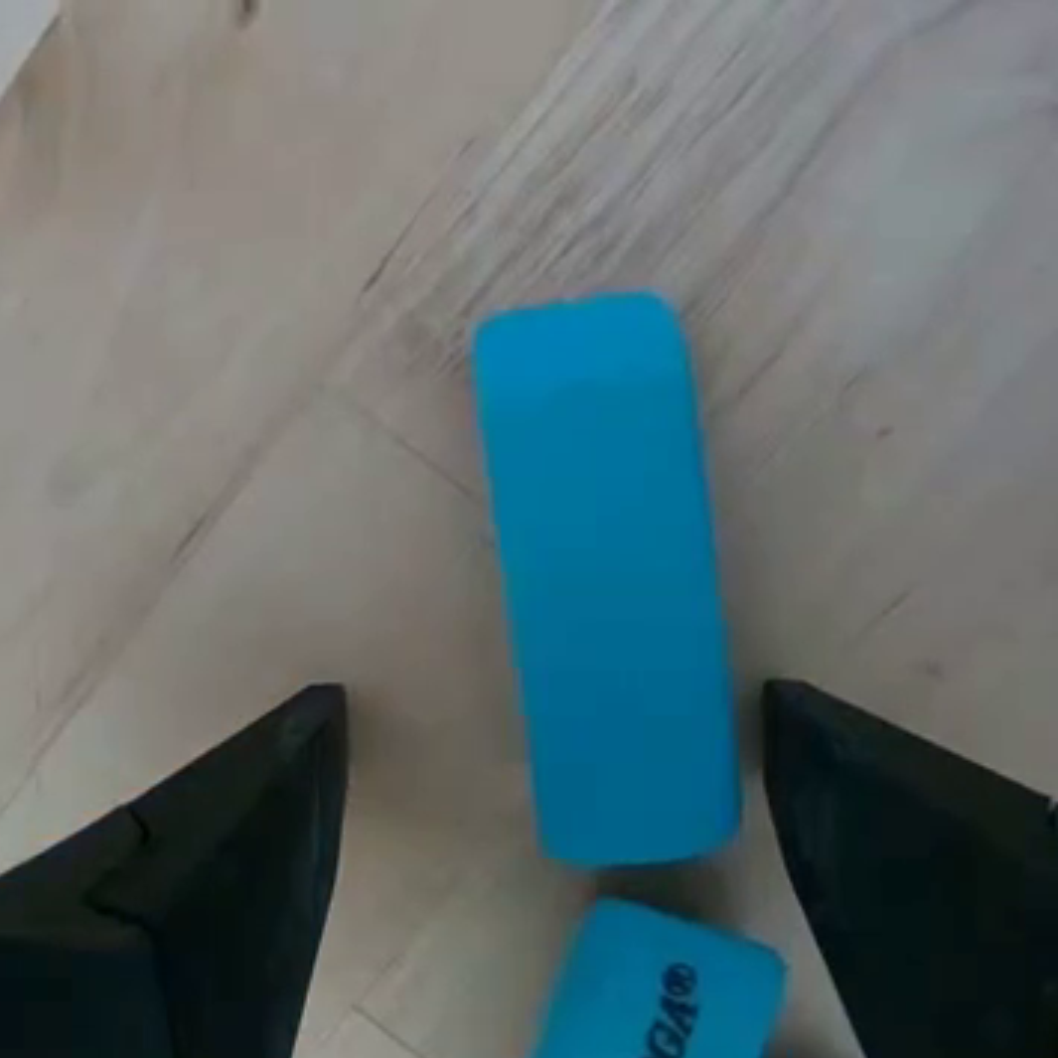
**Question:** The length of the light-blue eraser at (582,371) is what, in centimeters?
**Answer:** 5.2 centimeters

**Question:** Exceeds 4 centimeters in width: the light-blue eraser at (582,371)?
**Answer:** no

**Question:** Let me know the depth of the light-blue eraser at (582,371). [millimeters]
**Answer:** 86 millimeters

